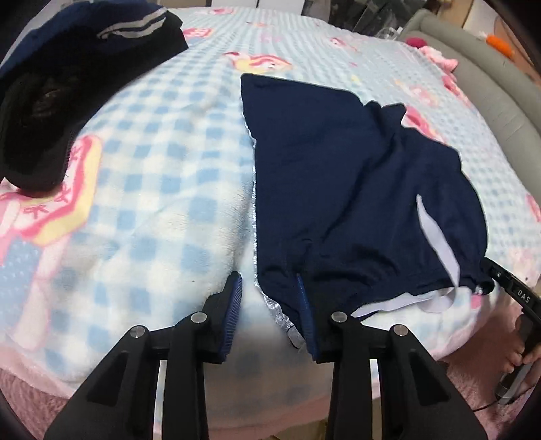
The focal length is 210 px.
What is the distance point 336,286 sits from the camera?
0.374ft

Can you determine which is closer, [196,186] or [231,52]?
[196,186]

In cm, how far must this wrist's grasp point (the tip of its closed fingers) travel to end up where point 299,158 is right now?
8.8

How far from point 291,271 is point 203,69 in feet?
0.89

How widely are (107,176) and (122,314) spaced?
9.6 cm

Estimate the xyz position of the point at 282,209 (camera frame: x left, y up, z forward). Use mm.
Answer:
(-10, 9, 125)

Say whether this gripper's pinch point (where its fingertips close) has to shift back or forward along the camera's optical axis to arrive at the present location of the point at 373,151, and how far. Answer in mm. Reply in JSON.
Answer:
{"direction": "forward", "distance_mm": 36}

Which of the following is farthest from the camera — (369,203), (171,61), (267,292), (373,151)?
(171,61)

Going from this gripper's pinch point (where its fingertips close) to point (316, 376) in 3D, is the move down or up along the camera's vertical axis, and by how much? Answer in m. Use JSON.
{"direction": "down", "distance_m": 0.053}

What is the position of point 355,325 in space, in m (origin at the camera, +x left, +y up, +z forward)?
(-0.033, -0.038, 0.066)

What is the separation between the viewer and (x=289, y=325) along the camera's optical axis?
101 mm

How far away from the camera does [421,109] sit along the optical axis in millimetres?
340

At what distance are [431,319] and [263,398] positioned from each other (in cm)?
13.6

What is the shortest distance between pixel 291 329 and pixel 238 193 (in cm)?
8.3

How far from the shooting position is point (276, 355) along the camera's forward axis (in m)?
0.10

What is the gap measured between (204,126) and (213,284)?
0.13 m

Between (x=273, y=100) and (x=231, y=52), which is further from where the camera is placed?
(x=231, y=52)

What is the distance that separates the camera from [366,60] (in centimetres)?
44.8

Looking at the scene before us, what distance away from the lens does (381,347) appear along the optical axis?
2.24 inches

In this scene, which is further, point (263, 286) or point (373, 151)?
point (373, 151)

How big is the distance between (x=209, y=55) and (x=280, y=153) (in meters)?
0.27

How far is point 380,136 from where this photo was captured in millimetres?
182

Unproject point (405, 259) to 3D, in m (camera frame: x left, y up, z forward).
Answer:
(-0.102, -0.026, 0.124)

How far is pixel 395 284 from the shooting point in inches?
4.61

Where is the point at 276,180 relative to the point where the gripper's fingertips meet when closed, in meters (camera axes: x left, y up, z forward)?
(-0.008, 0.063, 0.004)

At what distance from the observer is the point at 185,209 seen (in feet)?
0.35

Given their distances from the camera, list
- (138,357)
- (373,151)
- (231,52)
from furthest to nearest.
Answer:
(231,52) > (373,151) > (138,357)
